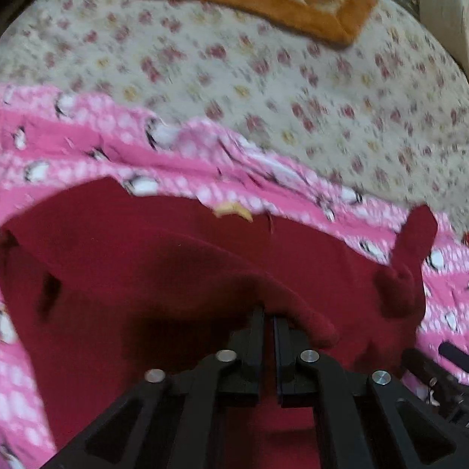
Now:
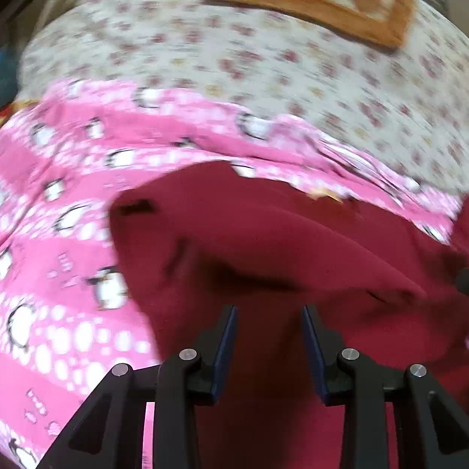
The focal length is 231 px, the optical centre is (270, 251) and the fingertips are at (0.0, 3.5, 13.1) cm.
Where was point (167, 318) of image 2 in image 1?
[44, 357]
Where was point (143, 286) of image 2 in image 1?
[24, 323]
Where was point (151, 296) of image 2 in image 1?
[30, 333]
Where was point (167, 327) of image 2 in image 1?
[44, 366]
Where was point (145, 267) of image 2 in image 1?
[23, 303]
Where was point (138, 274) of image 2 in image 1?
[17, 313]
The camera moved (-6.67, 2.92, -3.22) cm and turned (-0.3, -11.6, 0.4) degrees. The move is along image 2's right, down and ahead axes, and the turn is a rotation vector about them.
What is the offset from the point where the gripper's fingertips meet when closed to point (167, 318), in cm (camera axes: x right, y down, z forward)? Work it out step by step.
In image 1: (44, 357)
Lens distortion: too large to triangulate
Estimated depth ≈ 15.0 cm
Right of the camera ≈ -7.5 cm
Down from the camera ≈ 4.9 cm
From the fingertips = (right, down, depth) − fingertips = (-7.5, 4.9, 15.0) − (0.0, 3.5, 13.1) = (-7.5, 1.4, 1.9) cm
Would closing now pinch that exact spot? no
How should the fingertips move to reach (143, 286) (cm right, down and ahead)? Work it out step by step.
In image 1: (24, 323)
Lens distortion: too large to triangulate
Estimated depth ≈ 15.4 cm
Right of the camera ≈ -9.6 cm
Down from the camera ≈ 2.6 cm
From the fingertips = (right, down, depth) − fingertips = (-9.6, 2.6, 15.4) − (0.0, 3.5, 13.1) = (-9.6, -0.9, 2.3) cm
Would closing now pinch that exact spot? no
